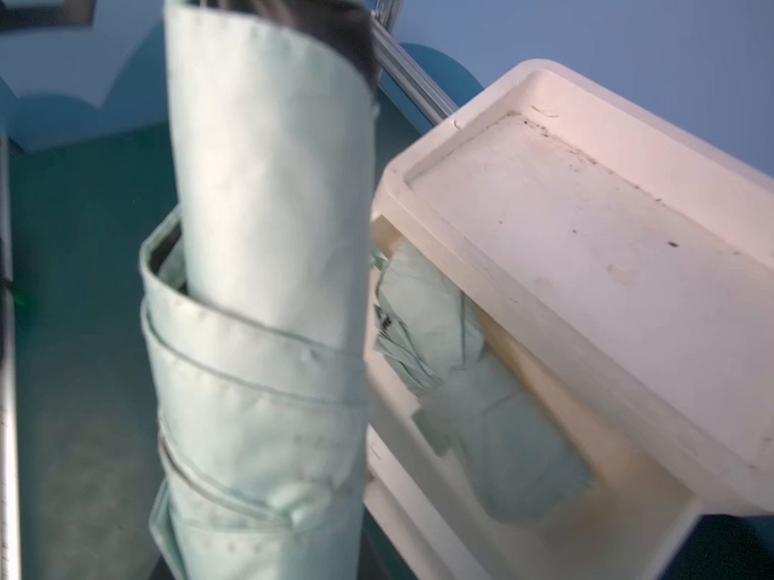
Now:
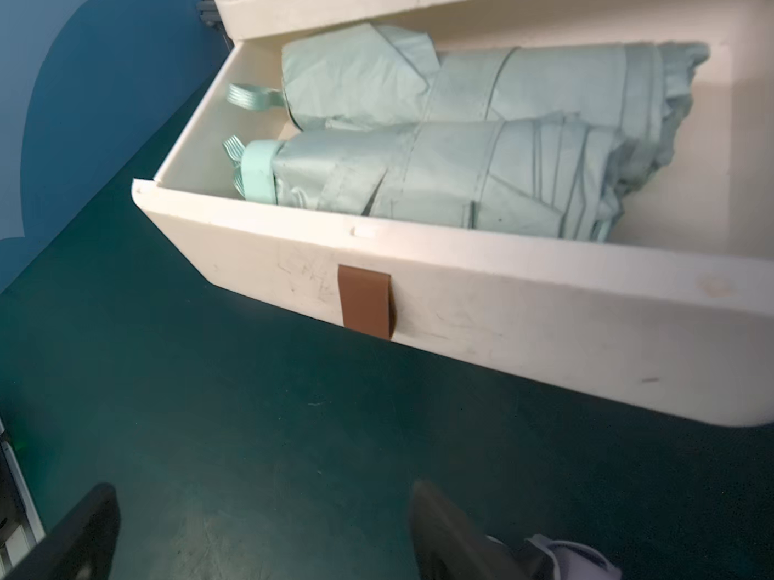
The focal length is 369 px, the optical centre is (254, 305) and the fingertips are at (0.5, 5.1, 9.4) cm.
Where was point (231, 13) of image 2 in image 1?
[387, 200]
